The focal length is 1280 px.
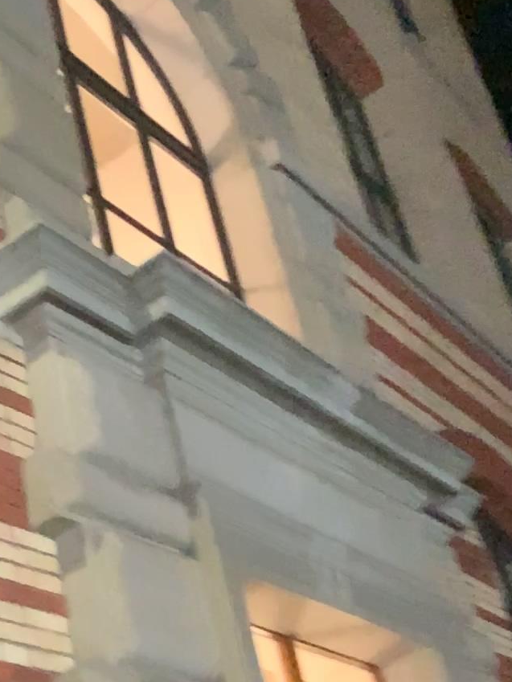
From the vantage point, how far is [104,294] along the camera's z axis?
486cm

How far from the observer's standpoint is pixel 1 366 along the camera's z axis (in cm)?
446

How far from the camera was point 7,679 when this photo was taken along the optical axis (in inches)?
145

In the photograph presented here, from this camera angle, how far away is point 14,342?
15.0 ft

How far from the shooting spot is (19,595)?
392cm

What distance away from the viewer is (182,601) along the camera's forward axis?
434 cm

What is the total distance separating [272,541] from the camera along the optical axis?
4855 mm
